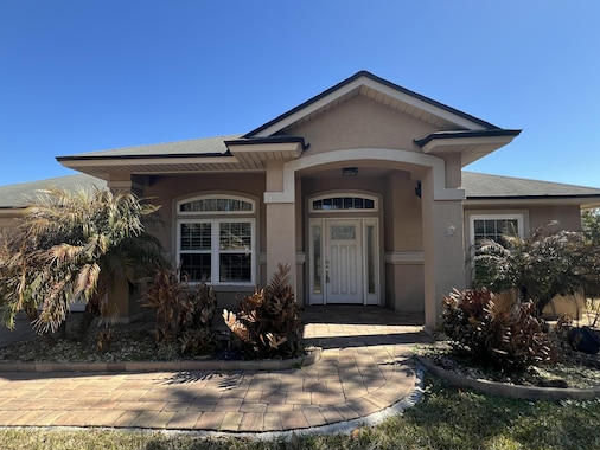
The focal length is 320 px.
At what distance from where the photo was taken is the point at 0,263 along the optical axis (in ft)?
16.5

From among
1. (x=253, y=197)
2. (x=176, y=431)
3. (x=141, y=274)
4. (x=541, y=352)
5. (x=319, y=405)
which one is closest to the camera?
(x=176, y=431)

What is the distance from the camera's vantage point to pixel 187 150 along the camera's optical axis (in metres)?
8.34

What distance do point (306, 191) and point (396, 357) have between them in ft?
19.7

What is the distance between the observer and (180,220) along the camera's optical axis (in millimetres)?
9494

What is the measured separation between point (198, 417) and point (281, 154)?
4.72 metres

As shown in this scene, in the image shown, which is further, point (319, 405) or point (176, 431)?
point (319, 405)

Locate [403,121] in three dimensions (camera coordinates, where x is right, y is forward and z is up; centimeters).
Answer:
(211, 688, 212)

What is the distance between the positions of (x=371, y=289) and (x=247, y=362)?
6.11 meters

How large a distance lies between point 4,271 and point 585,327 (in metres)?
10.1

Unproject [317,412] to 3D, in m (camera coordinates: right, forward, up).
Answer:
(0.18, 3.55, -2.09)

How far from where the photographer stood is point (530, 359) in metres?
4.49

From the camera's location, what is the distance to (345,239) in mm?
10432

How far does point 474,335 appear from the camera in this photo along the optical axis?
4815mm

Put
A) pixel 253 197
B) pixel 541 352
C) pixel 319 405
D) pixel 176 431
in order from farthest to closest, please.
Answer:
pixel 253 197 > pixel 541 352 > pixel 319 405 > pixel 176 431

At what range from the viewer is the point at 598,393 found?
416cm

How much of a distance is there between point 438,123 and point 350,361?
497cm

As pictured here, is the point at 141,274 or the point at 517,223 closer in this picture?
the point at 141,274

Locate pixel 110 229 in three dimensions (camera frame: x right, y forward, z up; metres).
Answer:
(-3.50, 5.80, -0.08)

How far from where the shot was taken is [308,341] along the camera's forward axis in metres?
6.17

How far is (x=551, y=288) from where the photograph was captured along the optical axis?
6610 mm

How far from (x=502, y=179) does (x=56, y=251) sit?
13.0m

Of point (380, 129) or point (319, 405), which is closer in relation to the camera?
point (319, 405)
